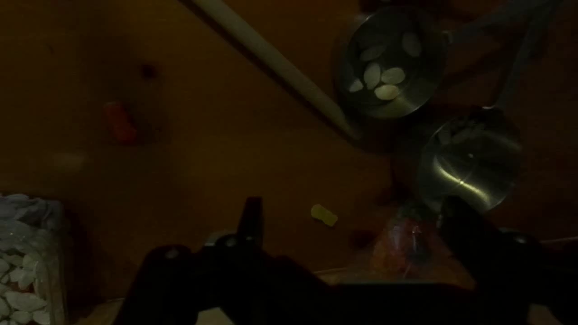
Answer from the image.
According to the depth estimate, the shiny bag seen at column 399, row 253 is 285 mm from the camera.
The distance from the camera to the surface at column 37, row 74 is 221 mm.
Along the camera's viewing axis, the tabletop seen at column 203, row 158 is 259 mm out.
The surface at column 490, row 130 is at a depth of 251 mm.
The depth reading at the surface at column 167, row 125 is 245 mm.
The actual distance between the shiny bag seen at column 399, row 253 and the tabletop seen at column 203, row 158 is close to 183 mm.
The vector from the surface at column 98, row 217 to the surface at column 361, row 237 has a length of 227 mm.
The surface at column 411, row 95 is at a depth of 235 mm.
